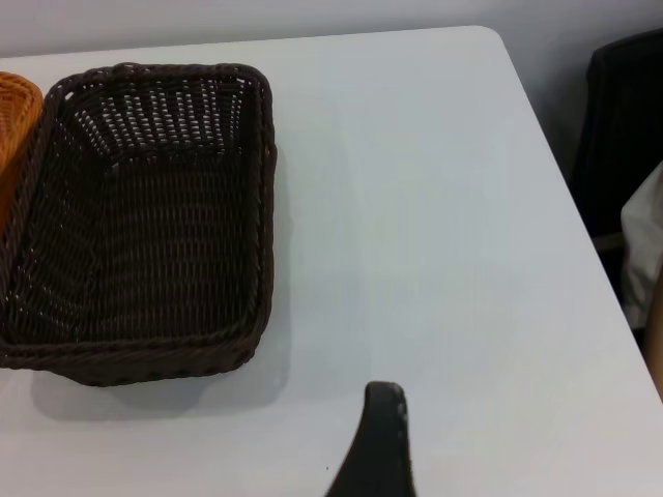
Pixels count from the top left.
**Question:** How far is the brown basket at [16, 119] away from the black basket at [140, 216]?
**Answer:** It comes to 15.7 cm.

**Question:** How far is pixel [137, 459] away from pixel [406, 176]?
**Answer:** It comes to 34.2 cm.

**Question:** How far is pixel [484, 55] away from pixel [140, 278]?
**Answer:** It comes to 45.2 cm.

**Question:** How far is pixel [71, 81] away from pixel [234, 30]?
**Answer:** It comes to 22.7 cm.

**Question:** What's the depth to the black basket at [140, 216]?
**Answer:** Around 58.4 cm.

